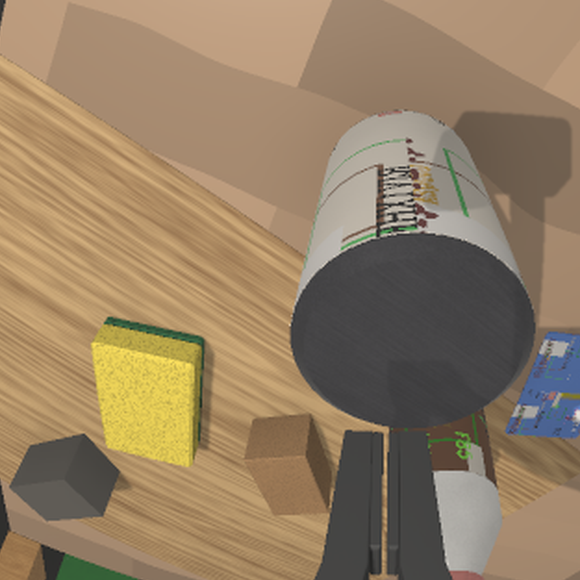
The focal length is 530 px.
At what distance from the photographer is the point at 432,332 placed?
130mm

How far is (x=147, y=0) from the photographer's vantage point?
0.669ft

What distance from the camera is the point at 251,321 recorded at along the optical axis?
0.292m

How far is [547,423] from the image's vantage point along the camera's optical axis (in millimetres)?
305

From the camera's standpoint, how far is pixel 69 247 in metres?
0.280

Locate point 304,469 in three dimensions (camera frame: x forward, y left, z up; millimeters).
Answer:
(304, -7, -106)

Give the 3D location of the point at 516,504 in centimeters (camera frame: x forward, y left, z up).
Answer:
(35.9, -17.1, -16.4)

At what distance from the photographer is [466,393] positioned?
140 millimetres

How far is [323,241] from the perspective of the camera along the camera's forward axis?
0.467 ft

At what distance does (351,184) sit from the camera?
161 mm
